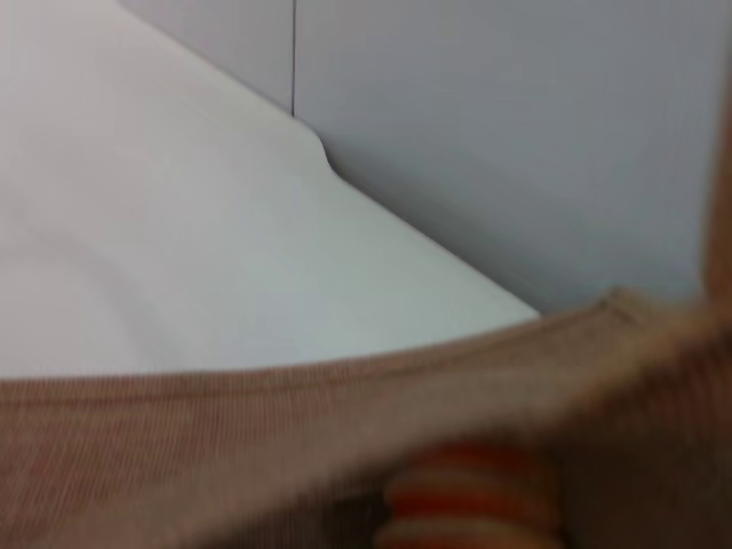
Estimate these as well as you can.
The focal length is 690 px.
(1) distance from the surface at (162, 331) to the surface at (557, 232), in inches?
Solution: 8.2 inches
(2) Would you say the surface at (10, 128) or the surface at (379, 341) is farther from the camera?
Solution: the surface at (10, 128)
(3) Please identify which of the surface at (557, 232) and the surface at (136, 169) is nearest the camera.
Solution: the surface at (557, 232)
(4) In this image, which is closer: the surface at (182, 173) or the surface at (294, 347)?
Solution: the surface at (294, 347)
